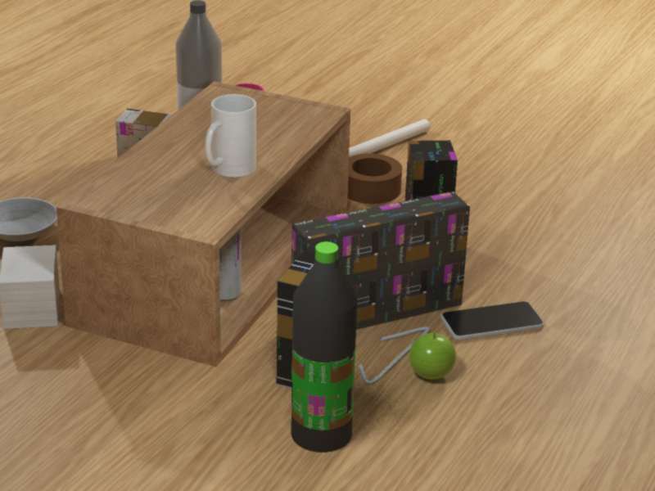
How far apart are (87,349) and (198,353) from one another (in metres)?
0.18

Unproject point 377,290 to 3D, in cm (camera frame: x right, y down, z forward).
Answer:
(7.9, 7.2, 227.2)

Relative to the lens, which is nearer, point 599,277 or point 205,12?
point 599,277

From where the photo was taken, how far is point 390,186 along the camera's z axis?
2.66m

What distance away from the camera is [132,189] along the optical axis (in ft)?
7.31

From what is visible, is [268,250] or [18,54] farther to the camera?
[18,54]

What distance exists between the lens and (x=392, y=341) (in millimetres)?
2267

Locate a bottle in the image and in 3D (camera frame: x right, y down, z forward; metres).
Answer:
(323, 355), at (-0.005, 0.150, 1.936)

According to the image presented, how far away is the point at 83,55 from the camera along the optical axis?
3244mm

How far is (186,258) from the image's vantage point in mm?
2117

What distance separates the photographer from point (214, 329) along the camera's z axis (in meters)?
2.16

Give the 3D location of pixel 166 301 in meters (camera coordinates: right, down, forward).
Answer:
(-0.245, 0.086, 2.172)

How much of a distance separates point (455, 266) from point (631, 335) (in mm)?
304

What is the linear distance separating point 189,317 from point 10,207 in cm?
57.3

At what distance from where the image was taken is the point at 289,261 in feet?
8.02

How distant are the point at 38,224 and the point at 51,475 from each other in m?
0.70

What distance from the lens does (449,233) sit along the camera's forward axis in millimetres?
2280
